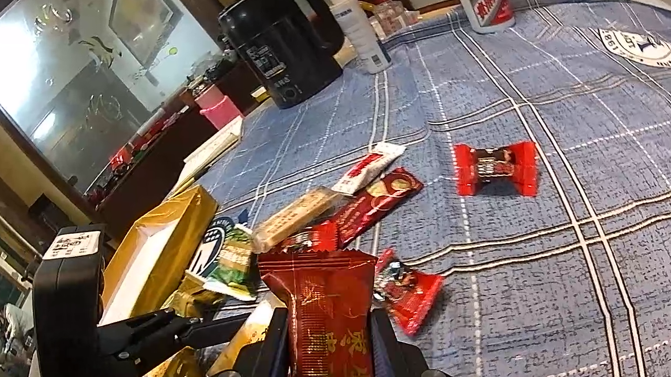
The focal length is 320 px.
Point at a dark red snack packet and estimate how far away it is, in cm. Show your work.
Pixel: (385, 194)
Edge pixels: (338, 229), (411, 175)
Size in pixels = √((411 − 338)² + (229 − 175)²) = 91 px
True size ≈ 7.5 cm
Distance = focal length × true size ÷ size in pixels = 320 × 7.5 ÷ 91 = 26.4 cm
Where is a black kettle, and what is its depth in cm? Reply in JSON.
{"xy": [288, 54], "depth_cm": 51.1}
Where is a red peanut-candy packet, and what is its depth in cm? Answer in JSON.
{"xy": [408, 293], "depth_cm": 17.7}
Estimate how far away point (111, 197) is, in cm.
125.9
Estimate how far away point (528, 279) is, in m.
0.152
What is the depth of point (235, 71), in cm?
157.0
